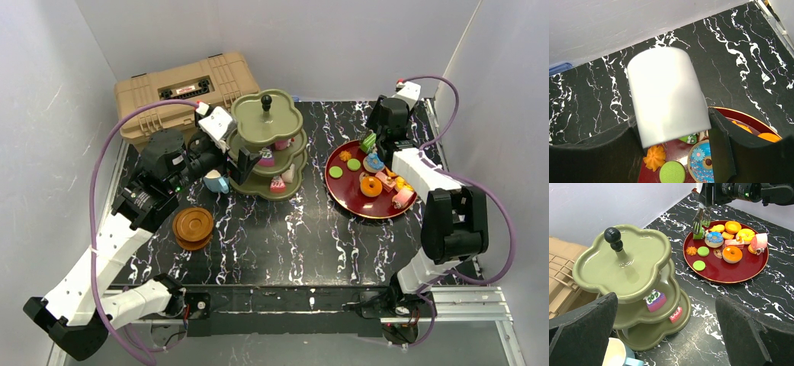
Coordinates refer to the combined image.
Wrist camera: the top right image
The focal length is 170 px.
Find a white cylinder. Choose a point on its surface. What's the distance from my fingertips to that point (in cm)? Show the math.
Where the fingertips would meet: at (679, 111), depth ≈ 14.9 cm
White cylinder: at (664, 94), depth ≈ 10.5 cm
Ahead = object depth - fingertip depth = 10.5 - 14.9 = -4.4 cm
Right of the fingertips ≈ -0.6 cm
Down from the fingertips ≈ -1.6 cm
Straight-line distance = √(ahead² + right² + down²) = √((-4.4)² + (-0.6)² + (-1.6)²) = 4.7 cm
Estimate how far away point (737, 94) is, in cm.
33.5
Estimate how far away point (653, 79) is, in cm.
10.9
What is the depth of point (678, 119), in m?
0.101
